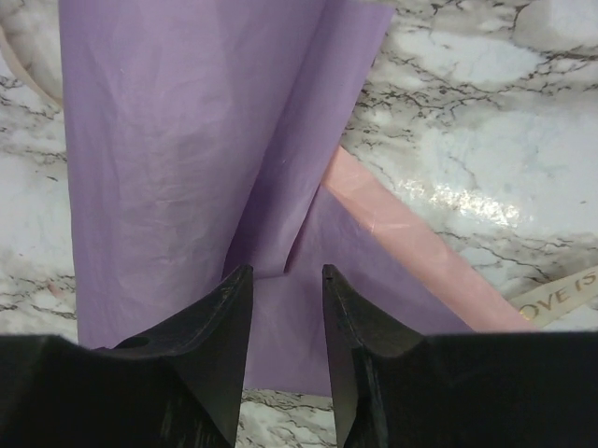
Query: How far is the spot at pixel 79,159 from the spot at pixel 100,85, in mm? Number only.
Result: 34
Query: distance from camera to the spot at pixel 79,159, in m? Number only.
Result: 0.155
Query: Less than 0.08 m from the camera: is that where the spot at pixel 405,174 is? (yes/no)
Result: no
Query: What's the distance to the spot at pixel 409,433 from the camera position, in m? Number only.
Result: 0.038
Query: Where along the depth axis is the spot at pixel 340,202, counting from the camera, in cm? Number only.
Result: 19.3
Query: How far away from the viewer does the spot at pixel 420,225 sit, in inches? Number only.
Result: 7.5
